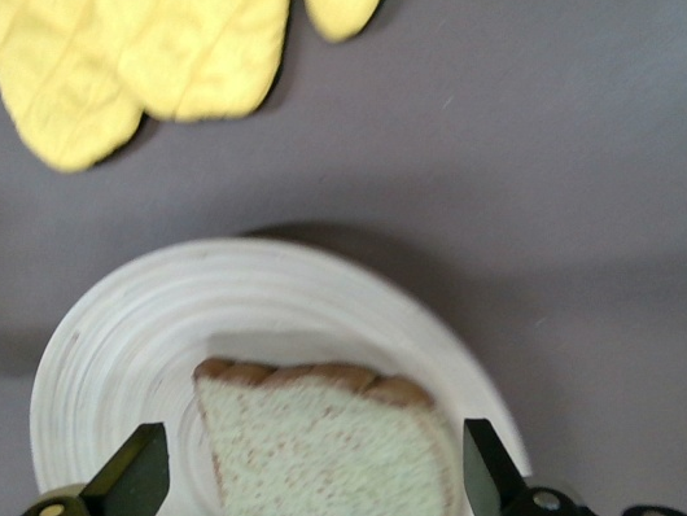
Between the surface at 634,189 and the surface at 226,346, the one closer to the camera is the surface at 634,189.
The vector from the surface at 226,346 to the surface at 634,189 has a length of 231 millimetres.
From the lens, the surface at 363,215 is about 276 millimetres away.
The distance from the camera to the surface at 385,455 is 270 millimetres.
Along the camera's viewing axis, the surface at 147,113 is 295 millimetres out.
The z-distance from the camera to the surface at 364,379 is 264 millimetres.
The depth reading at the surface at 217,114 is 267 millimetres.
